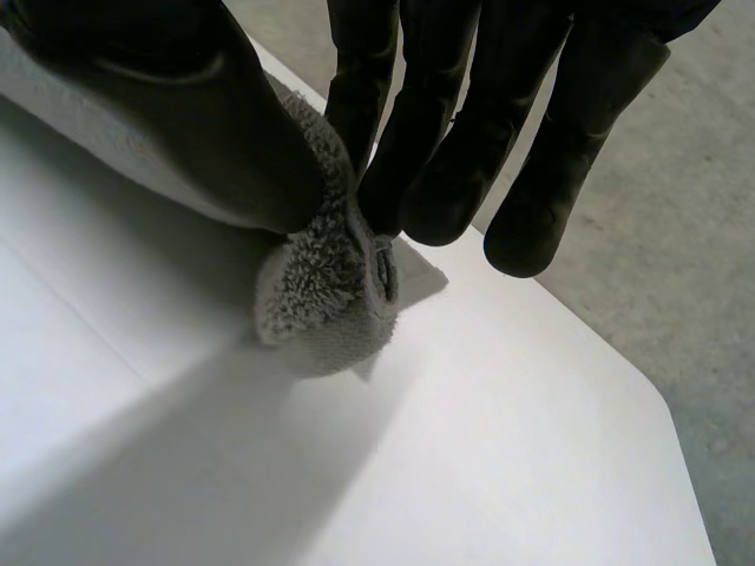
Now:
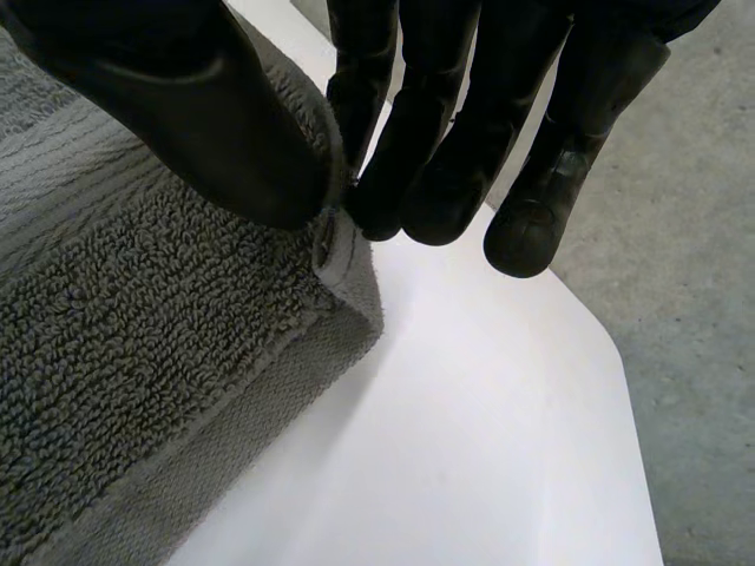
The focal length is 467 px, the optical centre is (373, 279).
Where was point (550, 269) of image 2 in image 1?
[596, 332]
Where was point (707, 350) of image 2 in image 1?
[746, 398]
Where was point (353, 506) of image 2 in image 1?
[486, 477]
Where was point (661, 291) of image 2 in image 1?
[695, 347]
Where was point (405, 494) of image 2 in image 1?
[514, 476]
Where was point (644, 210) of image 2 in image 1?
[670, 280]
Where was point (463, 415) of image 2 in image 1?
[542, 434]
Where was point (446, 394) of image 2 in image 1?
[529, 419]
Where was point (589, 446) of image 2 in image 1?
[642, 468]
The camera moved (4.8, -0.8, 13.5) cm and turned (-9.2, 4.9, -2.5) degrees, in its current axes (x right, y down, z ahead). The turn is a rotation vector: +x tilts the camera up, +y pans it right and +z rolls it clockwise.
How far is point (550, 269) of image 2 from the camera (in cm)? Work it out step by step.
In image 1: (596, 332)
Lens distortion: small
With the camera's turn undone = (596, 332) rotated by (9.2, -4.9, 2.5) degrees = (547, 265)
Disparity in y = 265 − 269 = -4 px, too small to triangulate
Estimated depth ≈ 55.3 cm
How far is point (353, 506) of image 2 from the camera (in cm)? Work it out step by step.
In image 1: (486, 477)
Lens distortion: small
With the camera's turn undone = (486, 477) rotated by (9.2, -4.9, 2.5) degrees = (433, 395)
Disparity in y = 395 − 506 = -111 px
Pixels from centre = 395 − 279 = 116 px
Depth = (focal length × move down − pixels from centre × move ahead) / disparity = (467 × (-0.8) − 116 × 13.5) / (-111) = (-373.6 − 1566) / (-111) = -1939.6 / (-111) = 17.5 cm
